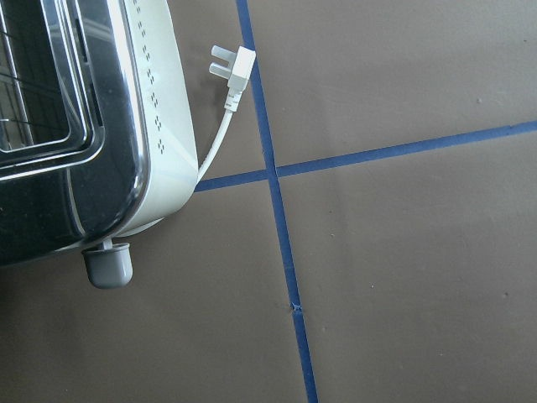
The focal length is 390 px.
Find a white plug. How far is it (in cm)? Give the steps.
Location: (237, 71)
Endpoints: (209, 70), (247, 82)
Span in pixels = √((247 − 209)² + (82 − 70)²) = 40 px
Physical span ≈ 3.5 cm
Distance = focal length × physical span / span in pixels = 390 × 3.5 / 40 = 34.1 cm
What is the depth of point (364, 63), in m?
0.365
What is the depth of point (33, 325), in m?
0.374
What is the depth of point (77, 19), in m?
0.182
